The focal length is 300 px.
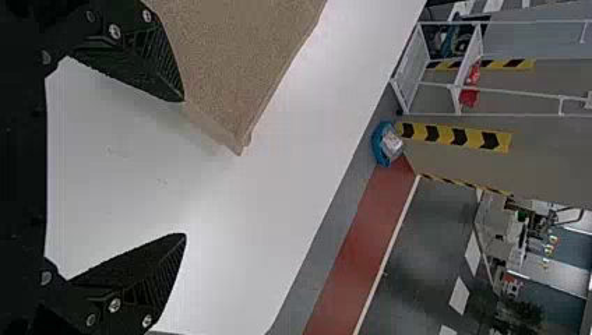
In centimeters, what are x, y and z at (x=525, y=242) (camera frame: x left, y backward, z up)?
(-637.0, -849.5, -215.1)

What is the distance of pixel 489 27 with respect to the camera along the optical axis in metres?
2.288

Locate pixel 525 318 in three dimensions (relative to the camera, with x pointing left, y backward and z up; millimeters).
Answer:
(-7354, -9815, -4994)

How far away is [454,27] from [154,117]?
9.531 ft

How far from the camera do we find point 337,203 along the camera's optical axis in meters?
2.022

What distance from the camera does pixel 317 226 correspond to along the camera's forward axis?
0.489m

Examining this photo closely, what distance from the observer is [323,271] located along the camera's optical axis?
6.781 ft

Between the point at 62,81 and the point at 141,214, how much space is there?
0.408 feet

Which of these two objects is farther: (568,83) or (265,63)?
(568,83)

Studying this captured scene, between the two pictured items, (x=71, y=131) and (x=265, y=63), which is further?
(x=265, y=63)

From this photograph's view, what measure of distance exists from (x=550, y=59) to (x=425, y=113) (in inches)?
33.35

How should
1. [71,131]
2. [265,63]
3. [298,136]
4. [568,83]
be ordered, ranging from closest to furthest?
[71,131]
[265,63]
[298,136]
[568,83]

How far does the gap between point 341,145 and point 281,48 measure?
0.650ft

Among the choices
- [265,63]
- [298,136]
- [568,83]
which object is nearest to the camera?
[265,63]

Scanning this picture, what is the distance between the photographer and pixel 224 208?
34.7 centimetres

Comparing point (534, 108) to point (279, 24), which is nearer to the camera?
point (279, 24)

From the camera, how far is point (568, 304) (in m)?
9.319

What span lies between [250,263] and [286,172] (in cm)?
12.8

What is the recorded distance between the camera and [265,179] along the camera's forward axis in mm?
386

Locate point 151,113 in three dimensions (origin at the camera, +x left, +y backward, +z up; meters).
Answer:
(0.132, -0.267, 0.047)

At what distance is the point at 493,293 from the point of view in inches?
407.36

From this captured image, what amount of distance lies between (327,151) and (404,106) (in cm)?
204.8

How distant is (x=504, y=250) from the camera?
7164 mm
